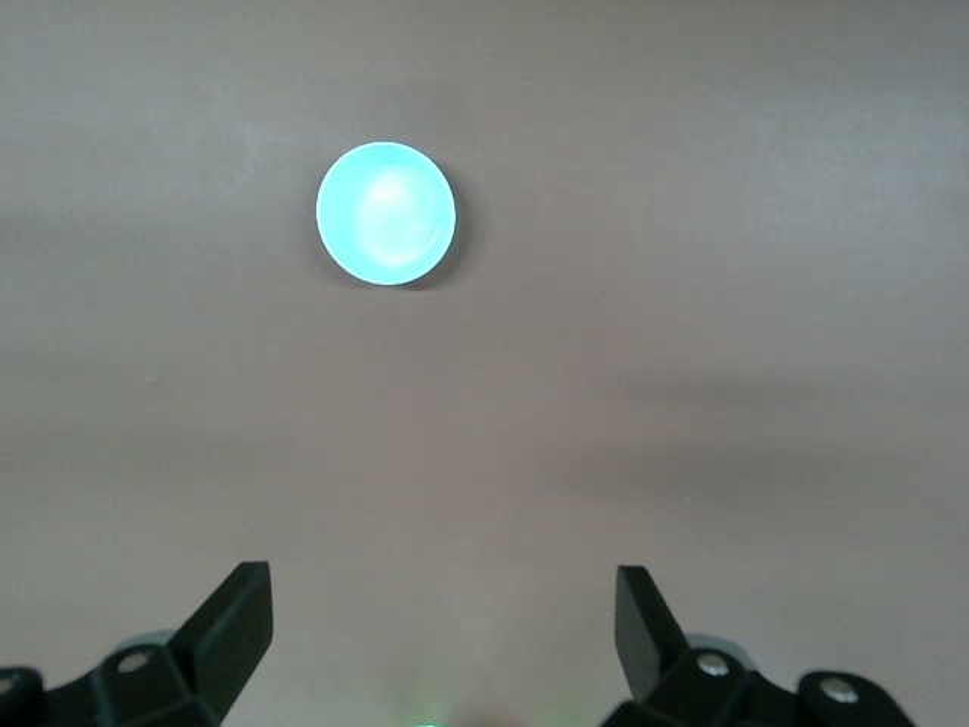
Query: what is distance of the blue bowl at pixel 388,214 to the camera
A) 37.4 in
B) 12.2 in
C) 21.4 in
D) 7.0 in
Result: C
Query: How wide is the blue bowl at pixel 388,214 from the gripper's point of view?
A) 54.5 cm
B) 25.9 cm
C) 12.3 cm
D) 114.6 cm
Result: C
